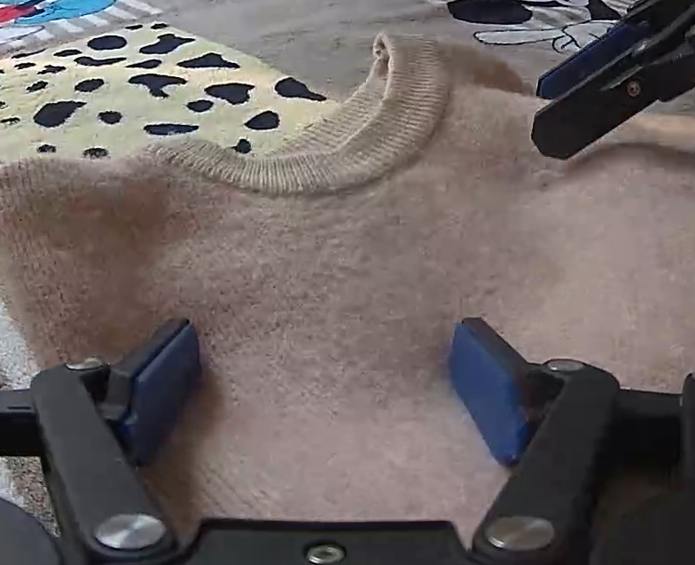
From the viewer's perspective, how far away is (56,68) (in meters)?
0.389

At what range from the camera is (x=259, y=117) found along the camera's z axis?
0.324m

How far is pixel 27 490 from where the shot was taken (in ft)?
0.489

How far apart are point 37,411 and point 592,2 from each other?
0.548m

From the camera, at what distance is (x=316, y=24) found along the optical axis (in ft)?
1.458

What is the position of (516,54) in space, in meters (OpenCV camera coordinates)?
(0.110, -0.145, 0.400)

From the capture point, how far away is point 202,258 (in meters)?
0.171

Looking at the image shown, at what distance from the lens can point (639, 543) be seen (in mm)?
60

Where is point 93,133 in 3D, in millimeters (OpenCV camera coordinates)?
(-128, -73, 311)

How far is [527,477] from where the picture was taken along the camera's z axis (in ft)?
0.242

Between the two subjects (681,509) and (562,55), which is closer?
(681,509)

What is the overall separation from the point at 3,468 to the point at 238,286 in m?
0.081

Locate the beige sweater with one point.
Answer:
(413, 254)

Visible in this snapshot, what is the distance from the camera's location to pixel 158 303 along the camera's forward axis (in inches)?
6.27

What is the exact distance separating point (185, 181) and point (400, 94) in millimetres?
84

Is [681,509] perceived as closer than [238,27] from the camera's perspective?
Yes

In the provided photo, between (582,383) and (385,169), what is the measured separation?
121mm

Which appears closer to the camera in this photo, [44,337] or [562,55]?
[44,337]
